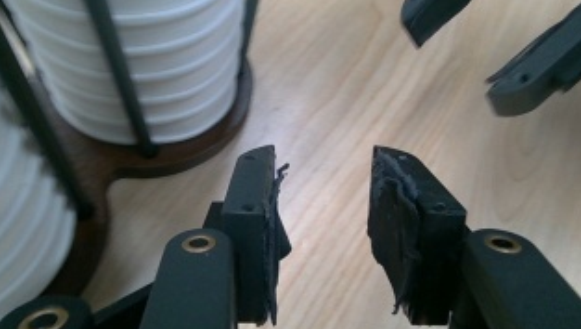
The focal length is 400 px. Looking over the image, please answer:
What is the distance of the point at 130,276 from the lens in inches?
6.44

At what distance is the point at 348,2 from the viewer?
276 mm

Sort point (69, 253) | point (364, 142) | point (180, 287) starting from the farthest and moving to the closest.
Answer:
1. point (364, 142)
2. point (69, 253)
3. point (180, 287)

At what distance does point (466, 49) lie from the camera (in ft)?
0.895

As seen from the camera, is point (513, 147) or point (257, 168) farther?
point (513, 147)

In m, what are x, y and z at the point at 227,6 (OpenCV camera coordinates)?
(-0.023, -0.057, 0.146)

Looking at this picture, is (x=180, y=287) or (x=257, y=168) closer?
(x=180, y=287)

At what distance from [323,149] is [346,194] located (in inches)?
1.06

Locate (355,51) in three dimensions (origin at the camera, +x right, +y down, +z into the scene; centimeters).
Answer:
(4.0, -7.0, 25.3)

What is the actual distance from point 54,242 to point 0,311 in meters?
0.027

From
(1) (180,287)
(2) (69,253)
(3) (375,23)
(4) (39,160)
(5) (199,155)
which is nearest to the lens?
(1) (180,287)

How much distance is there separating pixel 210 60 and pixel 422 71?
0.151 m

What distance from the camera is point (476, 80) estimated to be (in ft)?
0.849

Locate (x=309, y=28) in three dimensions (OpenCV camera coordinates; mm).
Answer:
(12, -85, 256)

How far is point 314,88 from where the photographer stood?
0.232 m

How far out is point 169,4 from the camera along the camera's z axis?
123 mm

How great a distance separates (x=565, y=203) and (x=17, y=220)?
0.255 metres

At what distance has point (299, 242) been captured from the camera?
0.606 ft

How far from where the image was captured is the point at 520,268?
0.062 m

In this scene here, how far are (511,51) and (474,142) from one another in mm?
93

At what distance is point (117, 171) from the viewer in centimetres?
17.8

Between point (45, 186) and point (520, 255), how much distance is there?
134 mm

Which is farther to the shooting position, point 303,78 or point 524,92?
point 303,78
